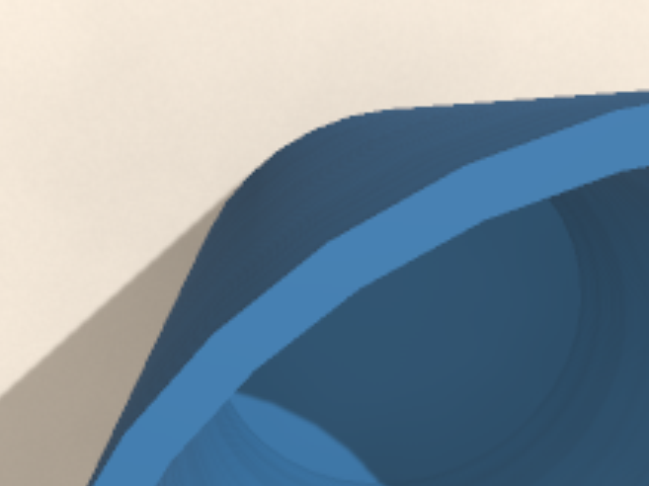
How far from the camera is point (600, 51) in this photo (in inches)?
5.04

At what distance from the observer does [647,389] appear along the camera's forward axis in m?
0.121

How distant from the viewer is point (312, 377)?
0.130 m

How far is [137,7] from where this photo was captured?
0.116 m

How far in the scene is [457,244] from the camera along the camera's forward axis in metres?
0.128

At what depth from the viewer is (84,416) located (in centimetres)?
13.1

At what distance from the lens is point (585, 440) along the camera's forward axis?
0.419 ft
